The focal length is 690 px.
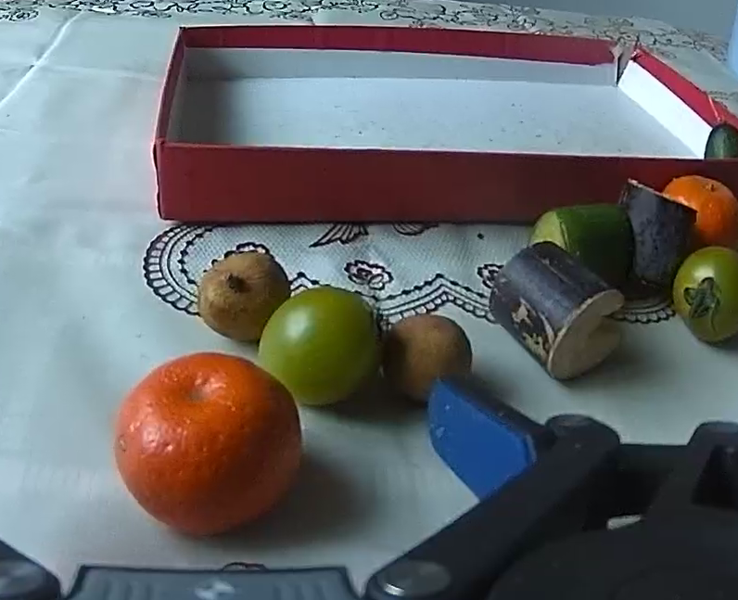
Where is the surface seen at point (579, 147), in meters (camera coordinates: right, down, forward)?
(0.123, -0.082, 0.375)

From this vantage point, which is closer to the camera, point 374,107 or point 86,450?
point 86,450

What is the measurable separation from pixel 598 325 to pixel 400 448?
75mm

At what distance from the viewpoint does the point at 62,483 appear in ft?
0.53

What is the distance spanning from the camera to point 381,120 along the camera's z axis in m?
0.37

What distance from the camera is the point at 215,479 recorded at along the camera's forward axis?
0.14m

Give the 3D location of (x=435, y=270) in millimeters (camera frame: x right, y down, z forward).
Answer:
(25, -11, 264)

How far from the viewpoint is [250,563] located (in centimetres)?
15.3

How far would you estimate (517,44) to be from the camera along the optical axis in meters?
0.44

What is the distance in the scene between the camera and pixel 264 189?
10.40 inches

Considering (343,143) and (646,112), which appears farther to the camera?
(646,112)

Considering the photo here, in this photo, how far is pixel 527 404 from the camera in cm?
21.0

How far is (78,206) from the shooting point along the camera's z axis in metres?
0.27

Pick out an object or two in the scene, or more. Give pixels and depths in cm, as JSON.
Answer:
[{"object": "green fruit", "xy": [587, 227], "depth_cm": 24.4}, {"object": "orange mandarin", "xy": [209, 440], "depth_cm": 14.4}, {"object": "red tray", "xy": [420, 181], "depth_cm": 27.3}, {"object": "small green tomato", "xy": [714, 292], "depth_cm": 23.0}]

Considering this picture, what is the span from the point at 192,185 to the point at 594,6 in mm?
1062

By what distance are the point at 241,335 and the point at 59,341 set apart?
5.9 cm

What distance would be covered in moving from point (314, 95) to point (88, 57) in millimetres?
169

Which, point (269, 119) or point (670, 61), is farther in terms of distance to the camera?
point (670, 61)
